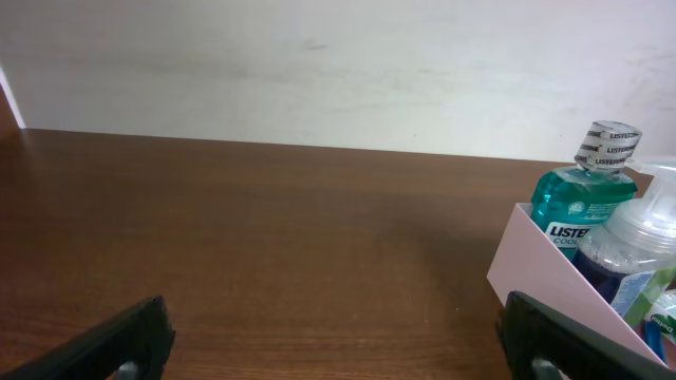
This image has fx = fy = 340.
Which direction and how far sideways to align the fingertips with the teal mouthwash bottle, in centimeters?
right: 19 centimeters
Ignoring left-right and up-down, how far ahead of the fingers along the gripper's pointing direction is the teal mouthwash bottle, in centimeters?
17 centimeters
